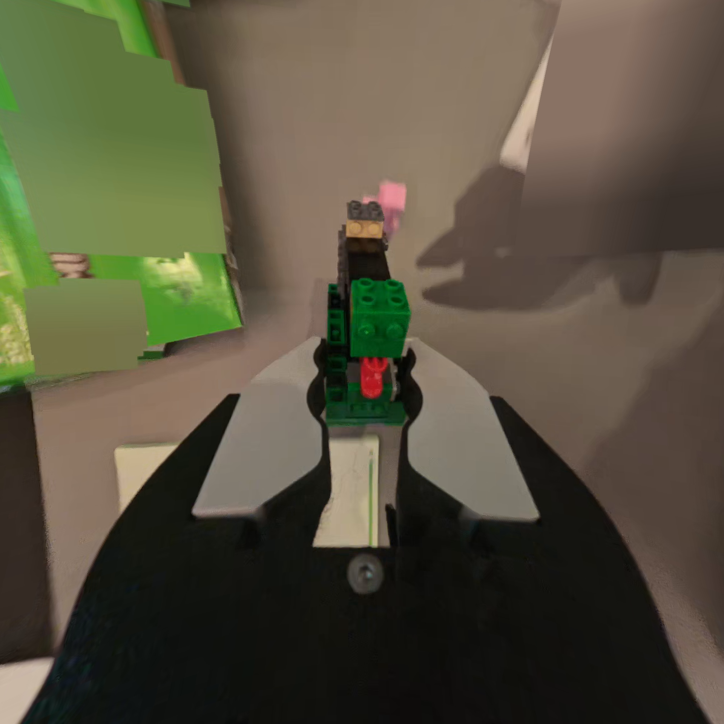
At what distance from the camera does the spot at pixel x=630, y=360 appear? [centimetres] 23.5 centimetres
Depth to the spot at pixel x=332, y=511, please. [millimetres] 221 millimetres
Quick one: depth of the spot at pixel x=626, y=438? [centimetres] 24.0 centimetres
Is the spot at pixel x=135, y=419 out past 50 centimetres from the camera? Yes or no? No
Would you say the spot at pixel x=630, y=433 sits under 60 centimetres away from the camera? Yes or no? Yes
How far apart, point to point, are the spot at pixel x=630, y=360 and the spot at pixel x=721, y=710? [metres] 0.319 metres
